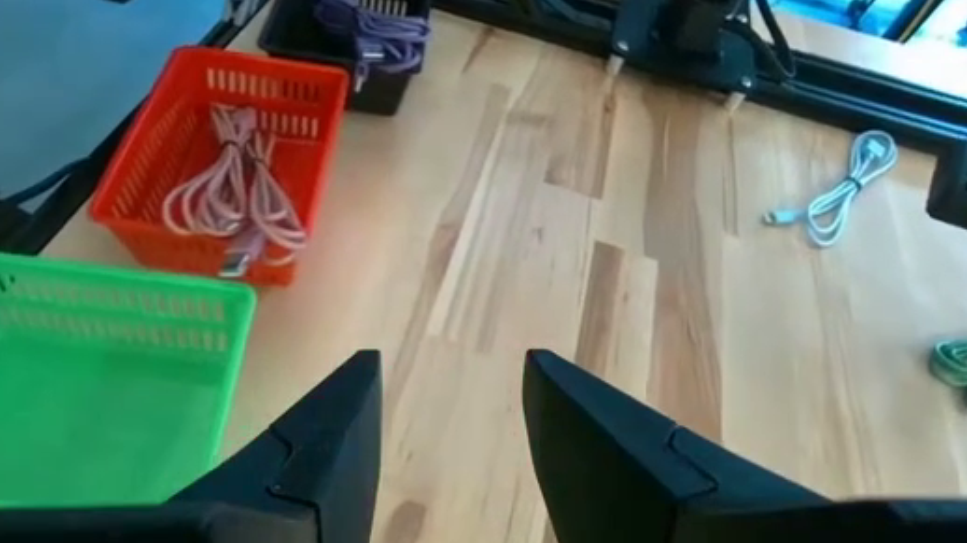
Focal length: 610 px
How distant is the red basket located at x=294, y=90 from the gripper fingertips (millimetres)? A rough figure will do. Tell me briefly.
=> Distance is 339 millimeters.
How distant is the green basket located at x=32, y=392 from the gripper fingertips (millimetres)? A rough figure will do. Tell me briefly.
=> Distance is 280 millimeters.
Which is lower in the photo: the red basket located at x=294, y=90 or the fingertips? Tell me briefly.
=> The fingertips are lower in the photo.
